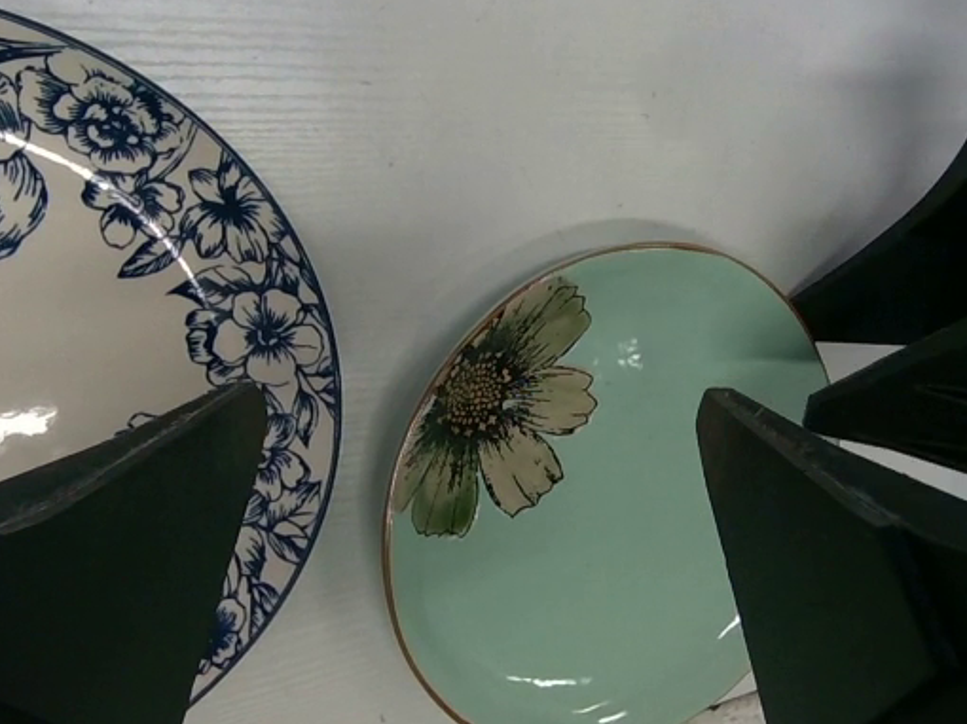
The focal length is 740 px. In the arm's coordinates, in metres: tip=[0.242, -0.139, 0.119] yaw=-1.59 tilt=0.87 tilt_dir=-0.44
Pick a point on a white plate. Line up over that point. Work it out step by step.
White plate: pixel (80, 285)
Where the gripper would land: (355, 334)
Gap right in the picture ≈ -0.078 m
Gap up in the picture ≈ 0.018 m
Picture right, in the arm's axes = (cos(yaw), sin(yaw)) = (cos(-1.59), sin(-1.59)) = (-0.019, -1.000)
Picture up, in the arm's axes = (-sin(yaw), cos(yaw)) = (1.000, -0.019)
Move = gap right · picture right + gap up · picture up = -0.078 · (-0.019, -1.000) + 0.018 · (1.000, -0.019) = (0.019, 0.078) m
Target = tip + move = (0.242, -0.139) + (0.019, 0.078) = (0.261, -0.061) m
Length of the move = √(0.019² + 0.078²) = 0.080 m
Already lined up (within 0.02 m)? 0.080 ≥ 0.02, so no
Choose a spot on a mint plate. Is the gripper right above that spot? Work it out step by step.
Mint plate: pixel (611, 569)
Where the gripper would land: (355, 334)
Gap right in the picture ≈ 0.098 m
Gap up in the picture ≈ -0.099 m
Picture right, in the arm's axes = (cos(yaw), sin(yaw)) = (cos(-1.59), sin(-1.59)) = (-0.019, -1.000)
Picture up, in the arm's axes = (-sin(yaw), cos(yaw)) = (1.000, -0.019)
Move = gap right · picture right + gap up · picture up = 0.098 · (-0.019, -1.000) + (-0.099) · (1.000, -0.019) = (-0.101, -0.096) m
Target = tip + move = (0.242, -0.139) + (-0.101, -0.096) = (0.141, -0.235) m
Length of the move = √((-0.101)² + (-0.096)²) = 0.139 m
Lined up (within 0.02 m)? 0.139 ≥ 0.02, so no
